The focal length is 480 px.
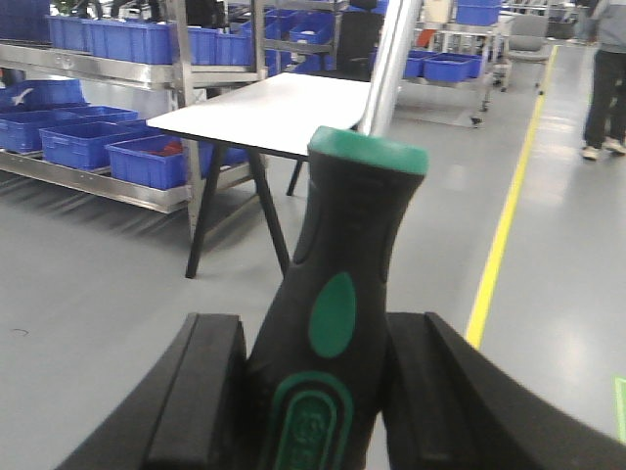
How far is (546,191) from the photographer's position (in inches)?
121.30

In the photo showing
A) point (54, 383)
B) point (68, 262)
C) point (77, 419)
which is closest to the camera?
point (77, 419)

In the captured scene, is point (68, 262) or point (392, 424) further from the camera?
point (68, 262)

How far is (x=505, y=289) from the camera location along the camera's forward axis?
6.902 feet

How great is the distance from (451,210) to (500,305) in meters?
0.879

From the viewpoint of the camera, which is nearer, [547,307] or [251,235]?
[547,307]

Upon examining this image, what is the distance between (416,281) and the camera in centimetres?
212.8

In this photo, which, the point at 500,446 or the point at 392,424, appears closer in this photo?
the point at 500,446

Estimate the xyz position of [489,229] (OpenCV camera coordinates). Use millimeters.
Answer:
(948, 52, 2594)

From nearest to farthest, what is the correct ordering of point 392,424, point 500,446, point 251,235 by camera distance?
point 500,446 < point 392,424 < point 251,235

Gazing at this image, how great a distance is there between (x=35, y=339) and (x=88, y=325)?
6.82 inches

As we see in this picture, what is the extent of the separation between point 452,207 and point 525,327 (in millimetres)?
1060

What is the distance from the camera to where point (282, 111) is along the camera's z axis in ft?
6.494

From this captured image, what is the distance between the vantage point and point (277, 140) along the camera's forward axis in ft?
5.381

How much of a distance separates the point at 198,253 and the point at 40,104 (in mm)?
1677

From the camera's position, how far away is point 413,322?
10.5 centimetres

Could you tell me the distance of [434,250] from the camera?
237.3 cm

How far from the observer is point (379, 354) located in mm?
98

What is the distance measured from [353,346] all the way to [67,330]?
6.405ft

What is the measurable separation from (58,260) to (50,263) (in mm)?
35

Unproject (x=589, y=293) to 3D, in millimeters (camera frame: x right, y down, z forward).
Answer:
(1196, 317, 2105)

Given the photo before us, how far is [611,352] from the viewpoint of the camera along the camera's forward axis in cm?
177.5

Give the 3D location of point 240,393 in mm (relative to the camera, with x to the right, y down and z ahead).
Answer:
(-14, 34, 95)
